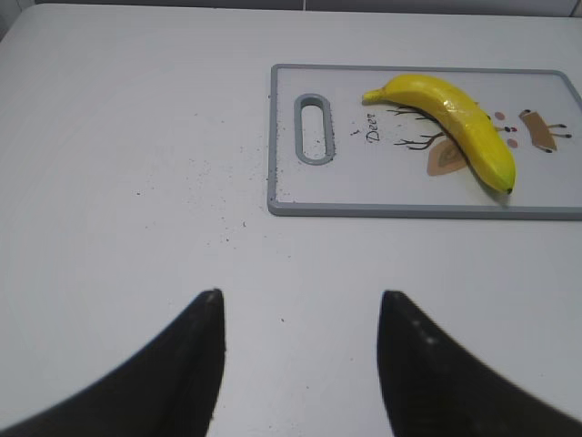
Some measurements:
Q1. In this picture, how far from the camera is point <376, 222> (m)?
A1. approx. 0.413 metres

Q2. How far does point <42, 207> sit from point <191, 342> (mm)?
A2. approx. 397 millimetres

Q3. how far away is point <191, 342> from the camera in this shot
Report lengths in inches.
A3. approx. 3.5 inches

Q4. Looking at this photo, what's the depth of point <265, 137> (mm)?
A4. approx. 482 millimetres

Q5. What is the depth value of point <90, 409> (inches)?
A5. approx. 2.6 inches

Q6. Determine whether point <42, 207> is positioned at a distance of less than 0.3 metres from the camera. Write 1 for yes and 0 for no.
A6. 0

